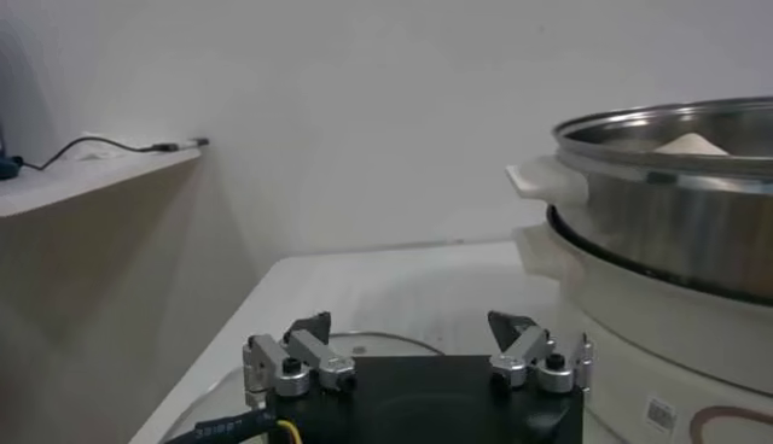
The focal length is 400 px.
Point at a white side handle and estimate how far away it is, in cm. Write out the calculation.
Position in the image: (544, 179)
Endpoints: (511, 180), (586, 180)
Apparent size = 586 - 511 = 75 px
Real size ≈ 5.4 cm
Depth = focal length · real size / apparent size = 400 · 5.4 / 75 = 28.8 cm
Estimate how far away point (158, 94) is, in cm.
68.2
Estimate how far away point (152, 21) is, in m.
0.644
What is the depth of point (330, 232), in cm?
72.5
